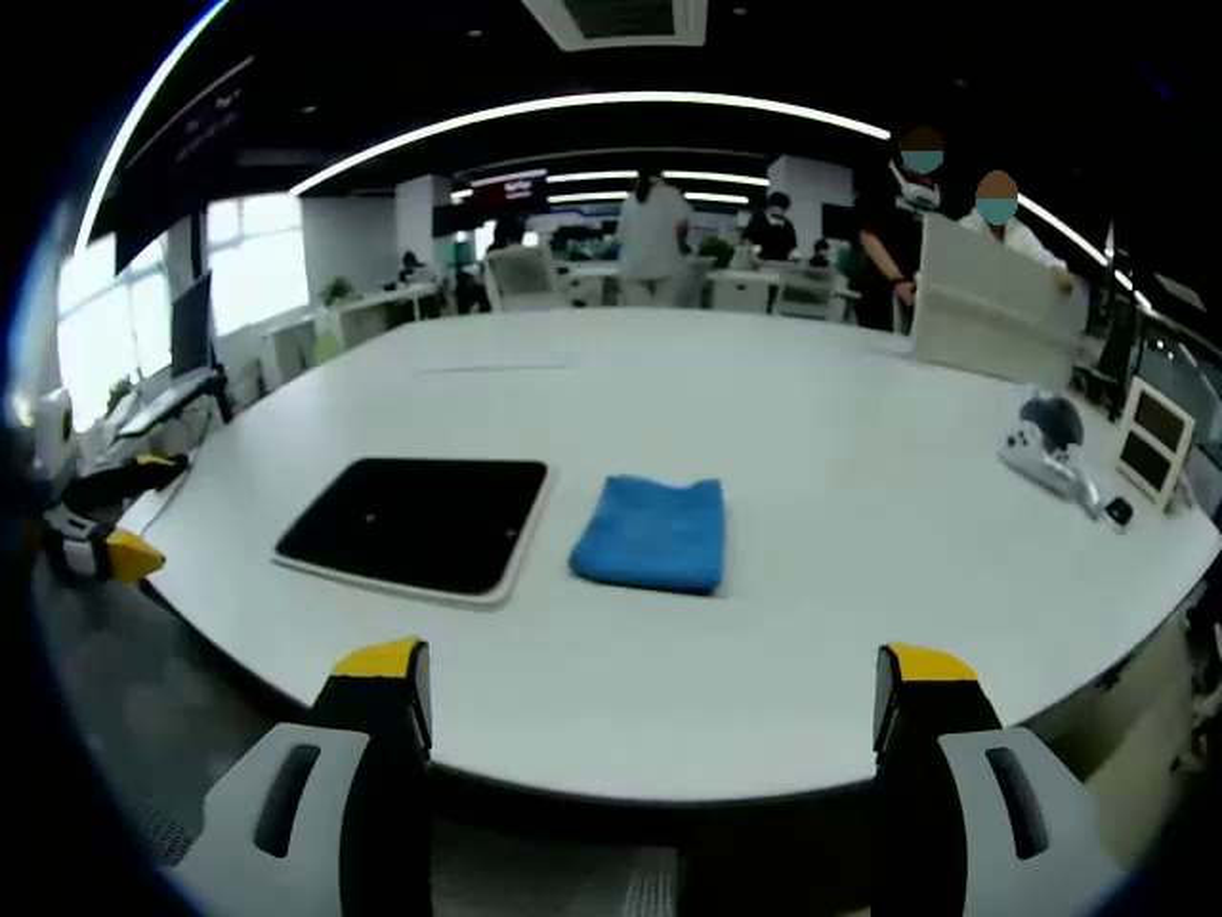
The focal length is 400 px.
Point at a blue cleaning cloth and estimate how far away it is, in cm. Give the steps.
Position in the image: (655, 535)
Opposite edges: (584, 530), (721, 537)
Size in the image = √((721 − 584)² + (537 − 530)²) = 137 px
Real size ≈ 9.1 cm
Depth = focal length × real size ÷ size in the image = 400 × 9.1 ÷ 137 = 26.6 cm
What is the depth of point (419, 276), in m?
4.005
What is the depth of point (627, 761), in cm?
14.6
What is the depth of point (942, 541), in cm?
25.8
